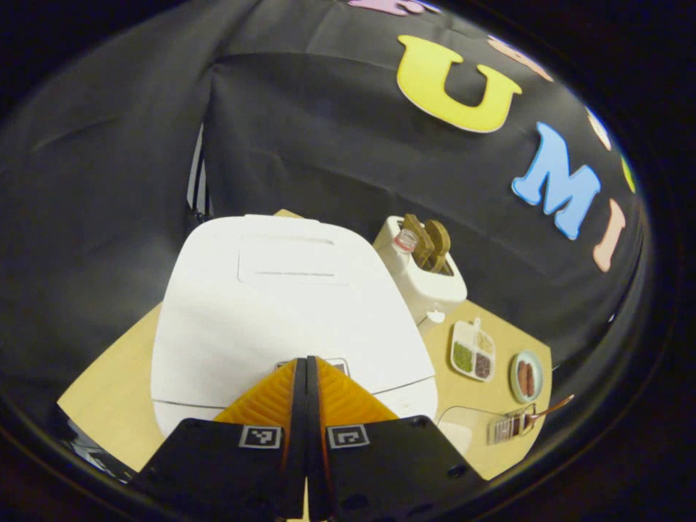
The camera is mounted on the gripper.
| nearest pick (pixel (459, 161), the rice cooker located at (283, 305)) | the rice cooker located at (283, 305) |
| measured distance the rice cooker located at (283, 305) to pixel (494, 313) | 37.5 inches |
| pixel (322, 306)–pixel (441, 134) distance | 22.7 inches |
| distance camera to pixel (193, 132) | 20.4 inches |
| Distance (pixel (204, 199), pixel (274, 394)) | 36.4 inches |
